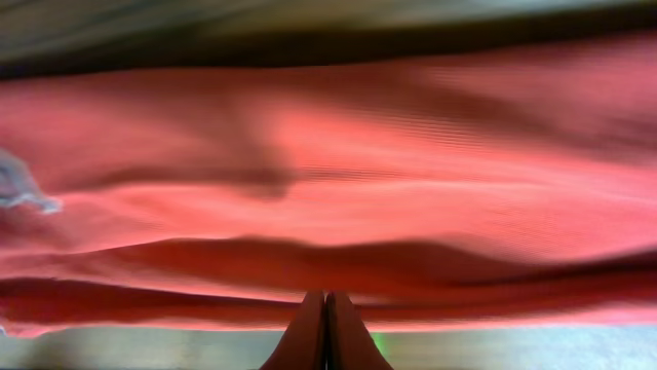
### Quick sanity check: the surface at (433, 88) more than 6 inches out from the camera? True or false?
false

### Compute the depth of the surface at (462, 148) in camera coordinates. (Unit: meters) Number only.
0.099

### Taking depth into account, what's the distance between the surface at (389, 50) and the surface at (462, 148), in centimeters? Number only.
3.6

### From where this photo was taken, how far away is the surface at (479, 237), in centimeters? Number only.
12.9

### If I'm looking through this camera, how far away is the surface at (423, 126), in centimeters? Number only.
9.7

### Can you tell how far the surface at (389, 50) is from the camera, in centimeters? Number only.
8.6

